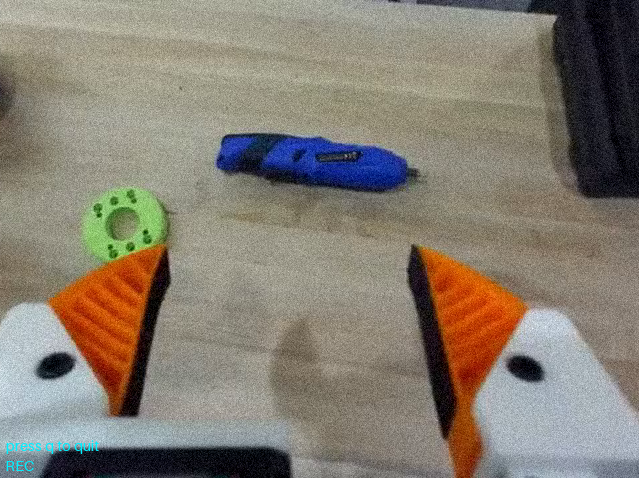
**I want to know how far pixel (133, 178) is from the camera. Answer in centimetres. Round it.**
55

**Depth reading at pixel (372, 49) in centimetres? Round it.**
60

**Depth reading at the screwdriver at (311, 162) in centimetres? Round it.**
51

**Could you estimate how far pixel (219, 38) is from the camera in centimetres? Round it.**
60

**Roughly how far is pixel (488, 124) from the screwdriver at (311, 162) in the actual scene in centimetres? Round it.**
22

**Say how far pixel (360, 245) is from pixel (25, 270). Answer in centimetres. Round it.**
37

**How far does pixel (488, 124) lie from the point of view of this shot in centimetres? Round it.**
57

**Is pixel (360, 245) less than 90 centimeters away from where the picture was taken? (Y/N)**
Y

